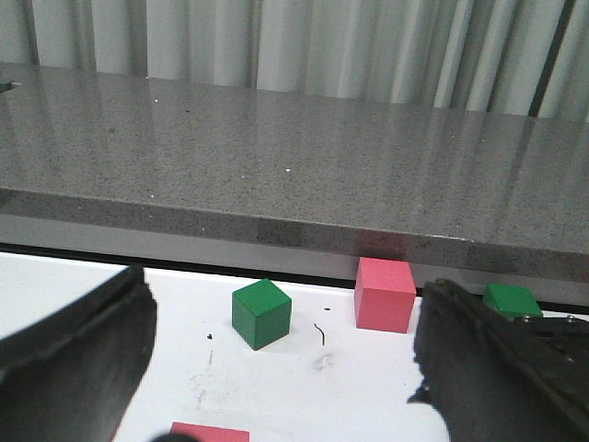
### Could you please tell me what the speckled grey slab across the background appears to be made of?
Stone, possibly granite

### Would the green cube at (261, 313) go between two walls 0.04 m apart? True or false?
false

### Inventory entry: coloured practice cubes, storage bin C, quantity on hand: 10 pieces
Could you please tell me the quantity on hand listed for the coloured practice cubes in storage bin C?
The quantity on hand is 10 pieces.

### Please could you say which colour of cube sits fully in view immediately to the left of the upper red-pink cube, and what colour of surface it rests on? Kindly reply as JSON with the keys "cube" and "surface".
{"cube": "green", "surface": "white"}

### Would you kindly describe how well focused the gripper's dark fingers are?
Blurry and out of focus

